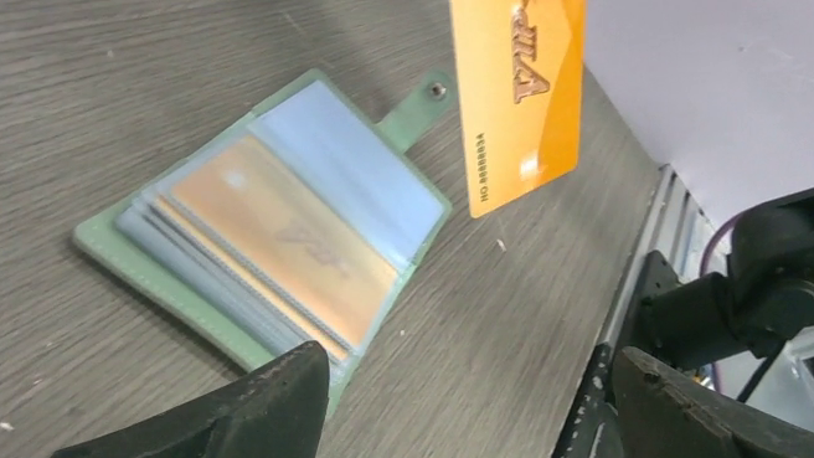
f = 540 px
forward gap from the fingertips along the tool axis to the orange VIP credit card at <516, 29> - 82 mm
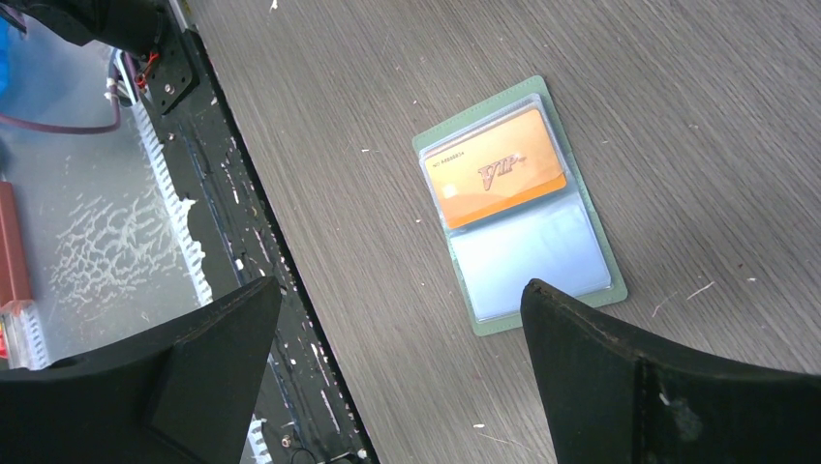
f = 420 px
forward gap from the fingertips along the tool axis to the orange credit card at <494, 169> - 134 mm
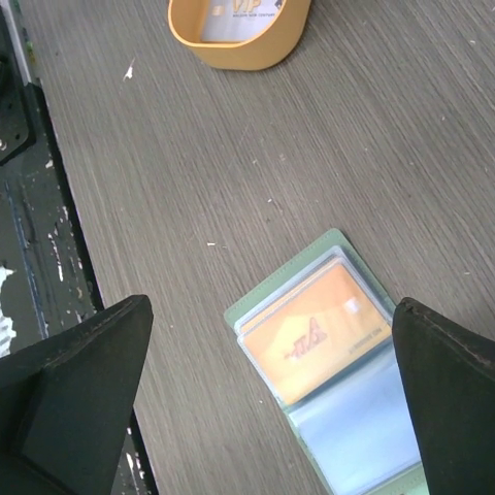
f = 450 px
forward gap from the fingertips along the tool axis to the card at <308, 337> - 61 mm
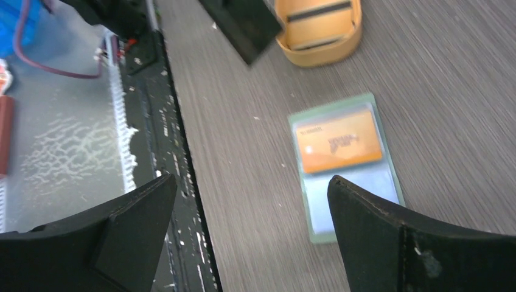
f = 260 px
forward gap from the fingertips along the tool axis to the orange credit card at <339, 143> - 111 mm
